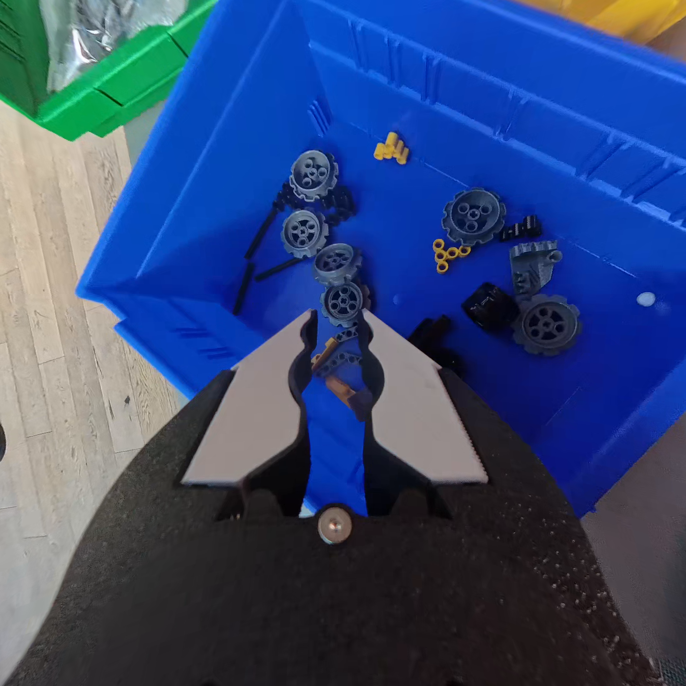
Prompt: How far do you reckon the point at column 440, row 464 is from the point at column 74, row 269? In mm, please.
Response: 1670 millimetres.

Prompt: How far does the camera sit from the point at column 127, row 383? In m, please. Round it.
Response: 1.15 metres.

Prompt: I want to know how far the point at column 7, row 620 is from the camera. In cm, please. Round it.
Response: 136 centimetres.

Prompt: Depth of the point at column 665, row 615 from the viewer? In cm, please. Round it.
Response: 18 centimetres.

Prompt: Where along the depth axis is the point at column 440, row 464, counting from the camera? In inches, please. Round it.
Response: 3 inches.

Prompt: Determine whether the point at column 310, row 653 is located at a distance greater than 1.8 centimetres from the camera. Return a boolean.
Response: True

